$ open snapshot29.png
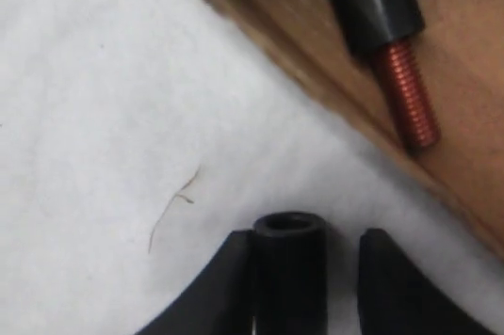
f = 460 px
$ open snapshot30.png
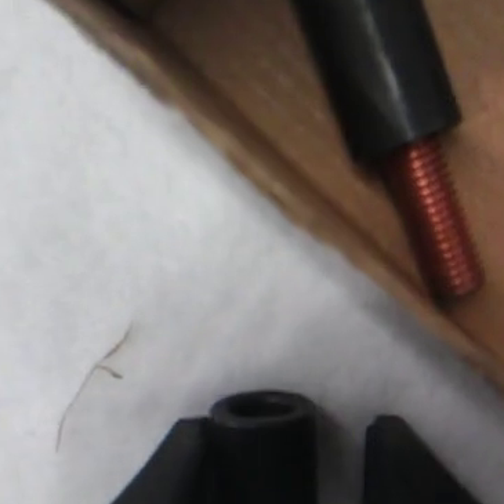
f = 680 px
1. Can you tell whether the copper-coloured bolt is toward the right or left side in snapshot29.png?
right
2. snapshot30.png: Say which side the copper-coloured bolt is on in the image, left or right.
right
